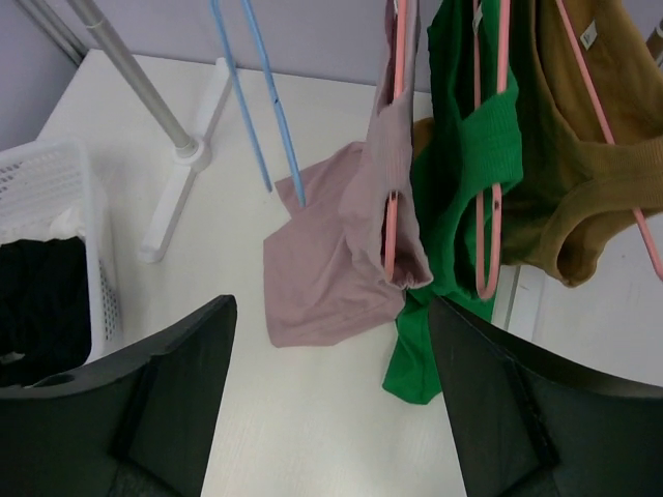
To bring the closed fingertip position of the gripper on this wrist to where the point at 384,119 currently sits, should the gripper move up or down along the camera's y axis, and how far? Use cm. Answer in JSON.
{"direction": "up", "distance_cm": 8.8}

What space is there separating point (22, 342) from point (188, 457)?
52.7cm

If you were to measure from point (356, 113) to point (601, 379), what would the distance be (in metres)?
0.621

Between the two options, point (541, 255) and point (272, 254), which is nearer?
point (541, 255)

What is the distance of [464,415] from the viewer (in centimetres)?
11.0

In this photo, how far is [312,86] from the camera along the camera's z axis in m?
0.674

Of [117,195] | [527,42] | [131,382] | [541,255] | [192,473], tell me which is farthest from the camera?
[117,195]

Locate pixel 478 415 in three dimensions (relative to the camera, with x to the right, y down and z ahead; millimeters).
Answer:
(35, 40, 100)

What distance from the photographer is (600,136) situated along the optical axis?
0.879ft

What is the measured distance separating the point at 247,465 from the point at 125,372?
1.542 feet

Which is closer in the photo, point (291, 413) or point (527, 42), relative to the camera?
point (527, 42)

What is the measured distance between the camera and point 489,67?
0.825ft

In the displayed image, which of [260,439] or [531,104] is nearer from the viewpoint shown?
[531,104]

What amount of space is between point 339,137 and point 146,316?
38.8 cm

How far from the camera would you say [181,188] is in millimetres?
611

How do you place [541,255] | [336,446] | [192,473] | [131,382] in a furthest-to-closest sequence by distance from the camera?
[336,446], [541,255], [192,473], [131,382]

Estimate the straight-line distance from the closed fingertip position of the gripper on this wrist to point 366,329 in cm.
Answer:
38.3

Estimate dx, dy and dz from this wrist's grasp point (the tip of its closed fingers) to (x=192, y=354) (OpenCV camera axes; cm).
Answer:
(-3.6, 0.7, -4.4)

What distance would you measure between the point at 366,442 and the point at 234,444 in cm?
16.1

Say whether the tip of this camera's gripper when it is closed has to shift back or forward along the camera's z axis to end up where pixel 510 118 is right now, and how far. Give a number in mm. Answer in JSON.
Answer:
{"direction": "forward", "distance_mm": 52}

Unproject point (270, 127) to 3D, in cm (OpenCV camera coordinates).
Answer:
(-10.5, -20.2, 65.4)

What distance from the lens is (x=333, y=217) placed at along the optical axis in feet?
1.895

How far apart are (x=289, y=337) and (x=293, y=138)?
0.312m

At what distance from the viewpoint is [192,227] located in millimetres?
607

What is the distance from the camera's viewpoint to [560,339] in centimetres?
49.1

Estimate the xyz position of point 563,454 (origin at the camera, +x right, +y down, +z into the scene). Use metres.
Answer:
(0.036, 0.032, 0.063)

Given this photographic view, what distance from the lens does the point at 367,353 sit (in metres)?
0.512
